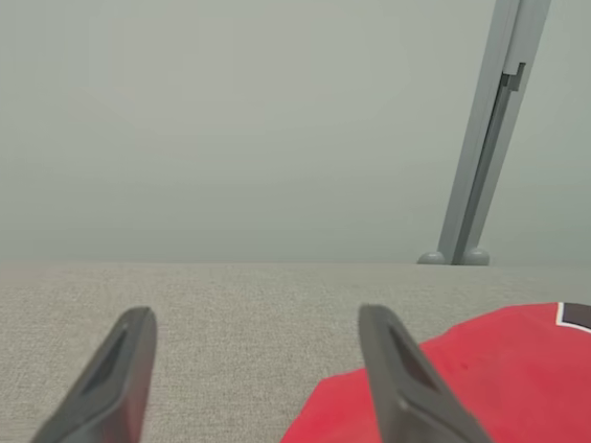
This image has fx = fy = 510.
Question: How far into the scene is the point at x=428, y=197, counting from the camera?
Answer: 73.7 cm

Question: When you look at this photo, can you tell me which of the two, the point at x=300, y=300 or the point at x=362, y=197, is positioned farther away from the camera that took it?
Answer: the point at x=362, y=197

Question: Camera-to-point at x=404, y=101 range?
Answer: 68.0 cm

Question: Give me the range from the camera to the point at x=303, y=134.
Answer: 68.0 cm

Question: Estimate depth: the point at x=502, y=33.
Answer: 66.5 cm

